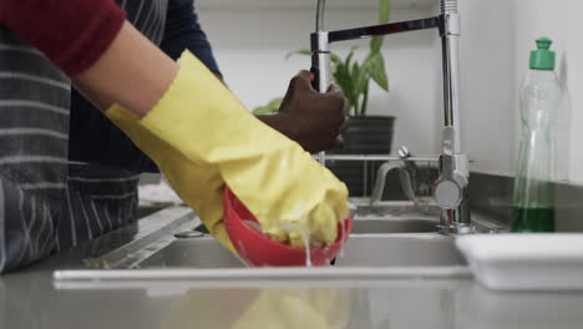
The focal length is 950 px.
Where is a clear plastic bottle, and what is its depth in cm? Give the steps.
Position in the image: (537, 142)
Edge pixels: (532, 229), (545, 38)
Span in pixels = √((545 − 532)² + (229 − 38)²) = 191 px
Physical span ≈ 24.9 cm
Distance from the camera = focal length × physical span ÷ span in pixels = 950 × 24.9 ÷ 191 = 123.8 cm
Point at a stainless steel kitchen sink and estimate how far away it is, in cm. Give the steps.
Position in the image: (350, 256)
Edge pixels: (136, 263), (455, 251)
Span in pixels = √((455 − 136)² + (263 − 251)²) = 319 px
Physical span ≈ 44.3 cm
Distance from the camera = focal length × physical span ÷ span in pixels = 950 × 44.3 ÷ 319 = 131.9 cm
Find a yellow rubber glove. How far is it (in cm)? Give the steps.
Position in the image: (234, 160)
Edge pixels: (112, 107), (336, 227)
Span in pixels = √((336 − 112)² + (227 − 107)²) = 254 px
Physical span ≈ 24.4 cm
Distance from the camera = focal length × physical span ÷ span in pixels = 950 × 24.4 ÷ 254 = 91.3 cm
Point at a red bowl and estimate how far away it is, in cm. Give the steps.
Position in the image: (269, 247)
Edge pixels: (226, 226), (333, 258)
Span in pixels = √((333 − 226)² + (258 − 226)²) = 112 px
Physical span ≈ 10.9 cm
Distance from the camera = focal length × physical span ÷ span in pixels = 950 × 10.9 ÷ 112 = 92.5 cm
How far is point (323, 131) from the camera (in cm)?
123.8
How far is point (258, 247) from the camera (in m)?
0.919
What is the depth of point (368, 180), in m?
2.002
